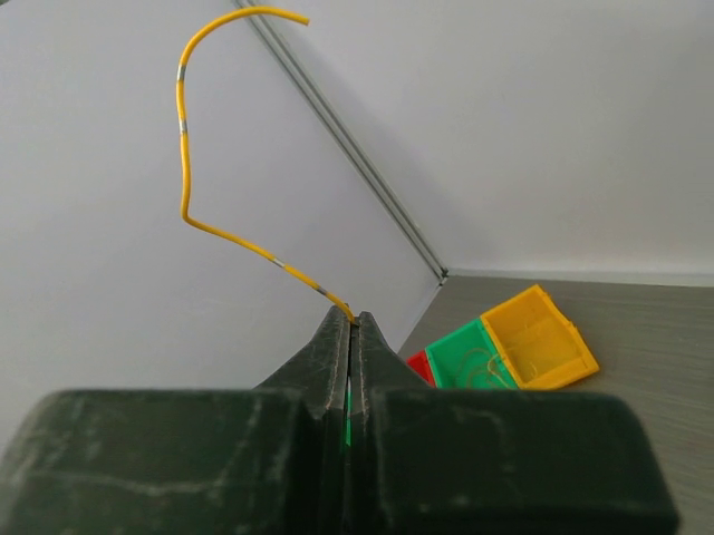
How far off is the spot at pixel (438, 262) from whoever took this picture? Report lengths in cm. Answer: 115.3 cm
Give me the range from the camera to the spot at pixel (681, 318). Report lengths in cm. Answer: 66.1 cm
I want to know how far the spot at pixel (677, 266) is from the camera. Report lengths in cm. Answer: 72.6 cm
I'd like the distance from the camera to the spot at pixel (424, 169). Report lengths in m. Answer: 0.926 m
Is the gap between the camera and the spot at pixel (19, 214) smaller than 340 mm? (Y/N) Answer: N
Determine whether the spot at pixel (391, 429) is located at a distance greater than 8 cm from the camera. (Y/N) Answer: N
